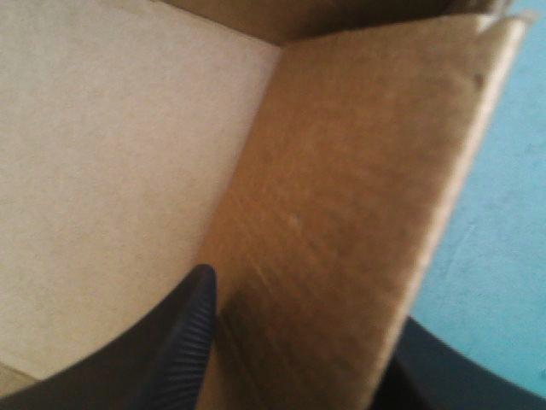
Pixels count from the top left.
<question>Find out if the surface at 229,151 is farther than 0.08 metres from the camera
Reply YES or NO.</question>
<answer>YES</answer>
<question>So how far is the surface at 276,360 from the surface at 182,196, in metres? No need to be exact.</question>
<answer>Straight line: 0.10 metres.</answer>
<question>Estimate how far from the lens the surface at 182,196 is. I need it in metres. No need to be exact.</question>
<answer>0.18 metres, roughly.</answer>
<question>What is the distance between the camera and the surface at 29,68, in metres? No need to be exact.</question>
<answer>The depth is 0.18 metres.</answer>
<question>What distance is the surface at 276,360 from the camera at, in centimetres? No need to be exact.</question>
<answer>Estimated at 9 centimetres.</answer>
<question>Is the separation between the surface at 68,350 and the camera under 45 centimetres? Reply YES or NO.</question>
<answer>YES</answer>
